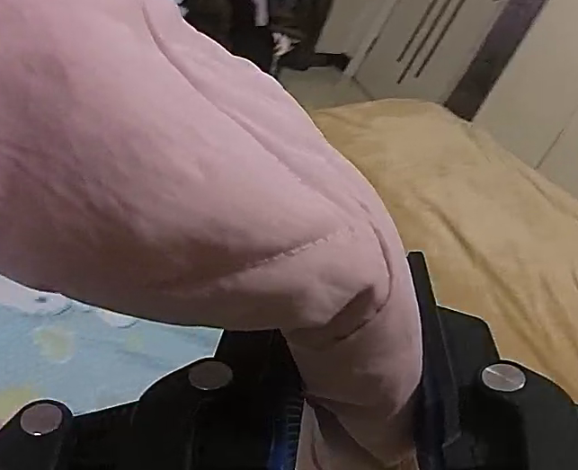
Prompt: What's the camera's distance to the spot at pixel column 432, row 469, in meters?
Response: 0.070 m

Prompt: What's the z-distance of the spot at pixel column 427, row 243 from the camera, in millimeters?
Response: 849 mm

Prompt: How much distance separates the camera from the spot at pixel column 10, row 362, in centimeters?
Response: 36.2 cm

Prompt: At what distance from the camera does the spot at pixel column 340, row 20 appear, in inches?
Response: 117.7 in

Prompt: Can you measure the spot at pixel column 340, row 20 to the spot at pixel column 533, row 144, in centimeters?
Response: 132.1 cm

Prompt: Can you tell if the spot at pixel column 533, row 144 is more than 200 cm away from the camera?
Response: yes

